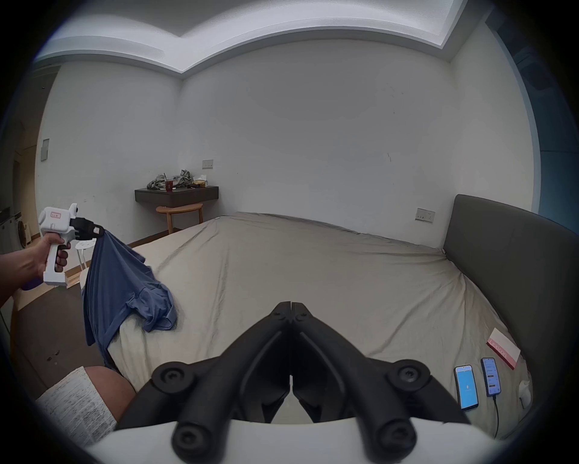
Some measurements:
deeper of the surface at 352,252 and the surface at 342,220: surface at 342,220
farther item, the surface at 142,213 vs the surface at 402,174: surface at 142,213
the surface at 312,228 depth (centimeters): 132
the surface at 207,156 depth (from camera) (centimeters): 167
the surface at 323,83 z distance from camera (centimeters): 108
straight-line distance the surface at 402,174 to the surface at 323,83 (centimeters): 101
